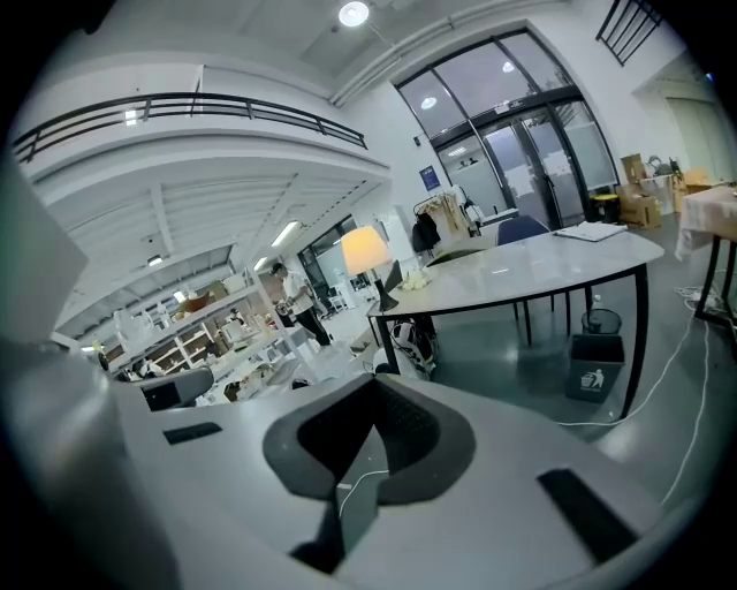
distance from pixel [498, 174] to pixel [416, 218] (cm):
190
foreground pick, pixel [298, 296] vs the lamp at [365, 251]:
lamp at [365, 251]
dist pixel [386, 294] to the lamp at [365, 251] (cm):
22
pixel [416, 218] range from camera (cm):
344
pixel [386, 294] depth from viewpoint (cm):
78
